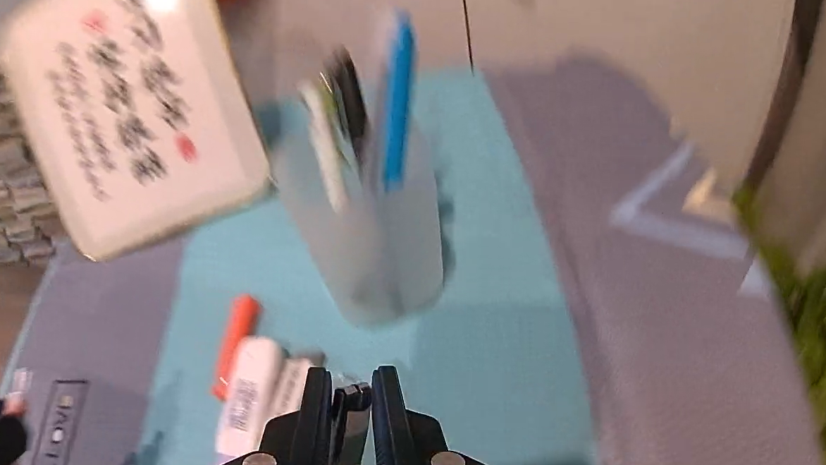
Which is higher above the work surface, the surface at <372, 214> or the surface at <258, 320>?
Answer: the surface at <372, 214>
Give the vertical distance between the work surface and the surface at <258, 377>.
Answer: 17 millimeters
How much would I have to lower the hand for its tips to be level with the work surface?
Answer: 86 millimeters
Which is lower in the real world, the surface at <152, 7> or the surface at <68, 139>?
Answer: the surface at <68, 139>
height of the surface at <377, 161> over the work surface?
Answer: 78 millimeters
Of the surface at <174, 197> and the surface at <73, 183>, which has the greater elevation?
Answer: the surface at <73, 183>
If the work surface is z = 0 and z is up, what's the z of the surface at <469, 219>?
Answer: 0 millimeters
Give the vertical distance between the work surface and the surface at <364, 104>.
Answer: 99 millimeters
